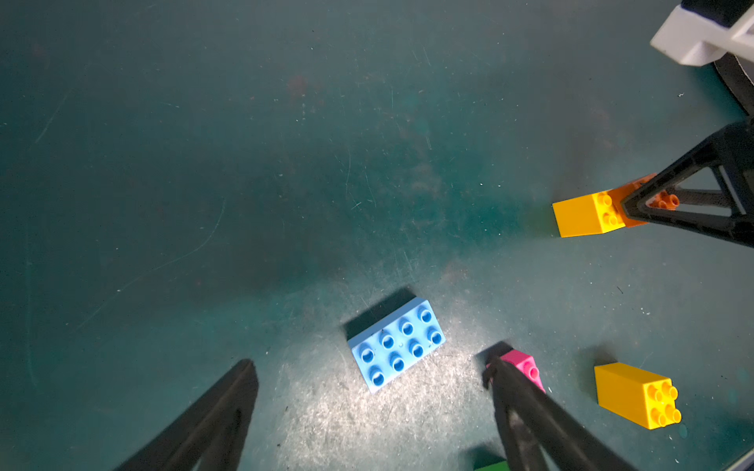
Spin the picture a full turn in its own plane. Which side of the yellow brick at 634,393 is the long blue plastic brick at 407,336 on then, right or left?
left
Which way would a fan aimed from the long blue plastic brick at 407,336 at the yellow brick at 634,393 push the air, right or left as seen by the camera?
right
